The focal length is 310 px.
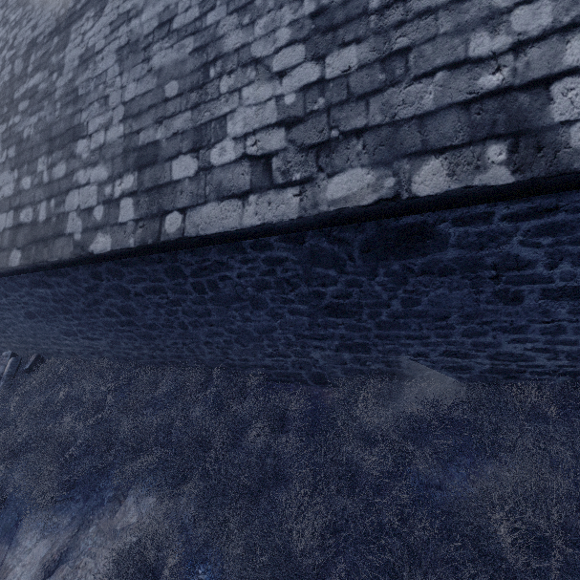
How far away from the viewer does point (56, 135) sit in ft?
14.4

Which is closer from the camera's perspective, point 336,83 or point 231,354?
point 336,83

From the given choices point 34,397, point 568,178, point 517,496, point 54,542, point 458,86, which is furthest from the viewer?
point 34,397

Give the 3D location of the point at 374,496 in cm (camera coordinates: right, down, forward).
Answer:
(88, 217, 326)

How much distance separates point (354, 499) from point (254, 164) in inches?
137

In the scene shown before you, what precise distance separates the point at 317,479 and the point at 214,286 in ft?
8.11

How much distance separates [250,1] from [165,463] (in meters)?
5.64

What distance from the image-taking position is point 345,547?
2.77 meters

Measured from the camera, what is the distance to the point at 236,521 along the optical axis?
337 cm

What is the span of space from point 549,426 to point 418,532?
63.6 inches

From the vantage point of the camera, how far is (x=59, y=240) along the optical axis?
13.4 feet

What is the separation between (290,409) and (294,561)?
1662 millimetres

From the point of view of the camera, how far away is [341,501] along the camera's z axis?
307 centimetres

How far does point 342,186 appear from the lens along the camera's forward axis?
8.02 ft

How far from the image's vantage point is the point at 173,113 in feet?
11.1

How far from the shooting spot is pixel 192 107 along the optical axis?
3.26 m

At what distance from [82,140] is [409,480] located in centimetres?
580

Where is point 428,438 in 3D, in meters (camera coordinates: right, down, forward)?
(1.54, 1.64, 3.45)

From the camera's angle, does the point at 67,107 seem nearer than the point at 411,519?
No

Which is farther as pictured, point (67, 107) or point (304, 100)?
point (67, 107)

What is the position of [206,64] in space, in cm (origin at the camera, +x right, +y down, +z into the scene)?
(-90, -242, 323)

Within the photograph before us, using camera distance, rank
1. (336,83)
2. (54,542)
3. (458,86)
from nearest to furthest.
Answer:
(458,86), (336,83), (54,542)

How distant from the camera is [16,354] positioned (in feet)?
25.1
